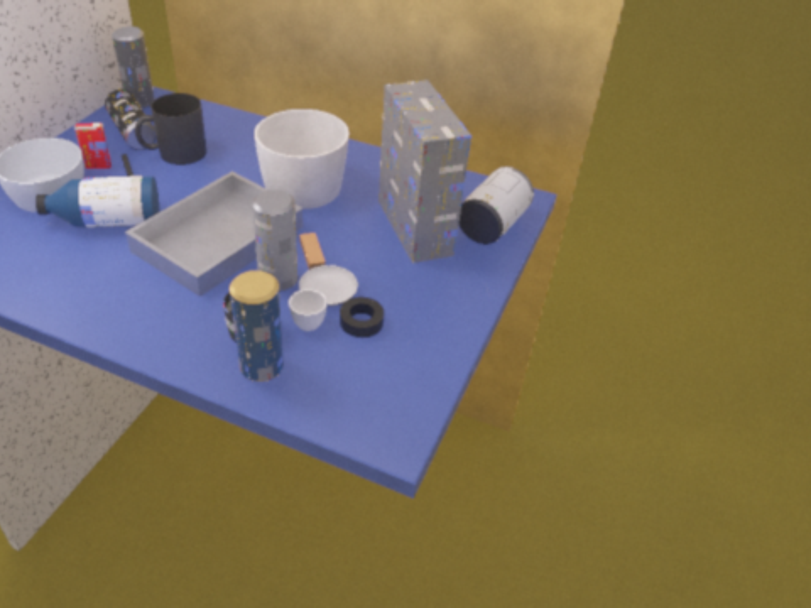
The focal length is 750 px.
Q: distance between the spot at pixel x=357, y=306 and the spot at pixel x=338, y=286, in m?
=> approx. 0.06 m
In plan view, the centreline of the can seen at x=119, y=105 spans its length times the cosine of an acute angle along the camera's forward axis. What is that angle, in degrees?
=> approx. 35°
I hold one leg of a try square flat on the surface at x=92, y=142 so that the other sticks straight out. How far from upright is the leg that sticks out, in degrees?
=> approx. 90°
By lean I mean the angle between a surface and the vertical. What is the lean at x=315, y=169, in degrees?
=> approx. 5°
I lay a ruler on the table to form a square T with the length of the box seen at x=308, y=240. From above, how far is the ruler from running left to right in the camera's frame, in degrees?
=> approx. 21°
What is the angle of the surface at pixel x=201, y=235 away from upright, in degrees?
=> approx. 90°
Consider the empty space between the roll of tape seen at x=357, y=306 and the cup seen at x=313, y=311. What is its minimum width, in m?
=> approx. 0.02 m
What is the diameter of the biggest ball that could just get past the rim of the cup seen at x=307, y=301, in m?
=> approx. 0.04 m
